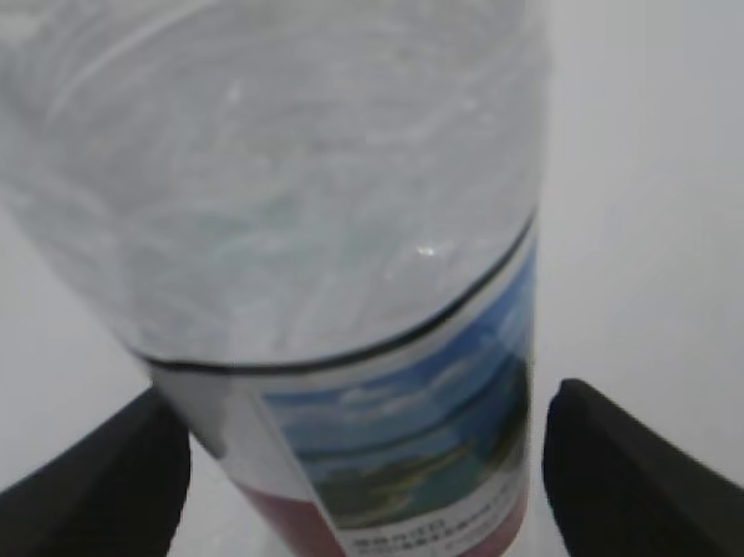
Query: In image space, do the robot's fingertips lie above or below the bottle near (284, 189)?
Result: below
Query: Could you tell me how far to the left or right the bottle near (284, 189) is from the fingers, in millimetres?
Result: left 33 mm
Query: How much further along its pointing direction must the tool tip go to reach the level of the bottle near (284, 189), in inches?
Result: 6.8 in
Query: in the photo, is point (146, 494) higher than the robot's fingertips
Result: no
